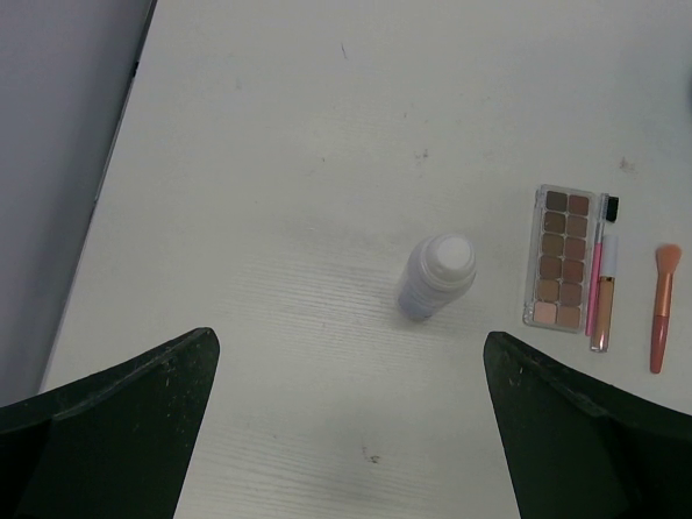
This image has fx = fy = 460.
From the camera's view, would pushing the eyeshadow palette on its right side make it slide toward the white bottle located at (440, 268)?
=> yes
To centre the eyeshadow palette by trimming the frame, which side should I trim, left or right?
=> left
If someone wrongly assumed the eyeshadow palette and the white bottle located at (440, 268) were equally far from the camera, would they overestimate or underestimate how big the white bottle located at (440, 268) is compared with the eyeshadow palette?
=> overestimate
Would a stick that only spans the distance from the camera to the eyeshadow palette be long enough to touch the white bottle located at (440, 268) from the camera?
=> yes
